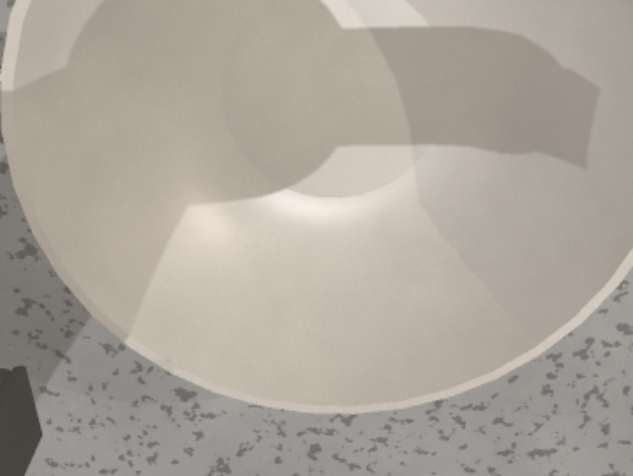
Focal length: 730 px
The depth of the bowl at pixel 346,131 is 8.7 inches.
The depth of the point at 205,411 is 11.1 inches.
The depth of the point at 205,41 is 8.1 inches.
The depth of the point at 337,274 is 9.2 inches.
The depth of the point at 533,409 is 11.1 inches.
The depth of the point at 244,422 is 11.3 inches.
In the real scene, the point at 533,409 and the bowl at pixel 346,131 are separated by 5.4 inches, point to point.
From where the picture was taken, the point at 71,242 is about 7.6 inches away.
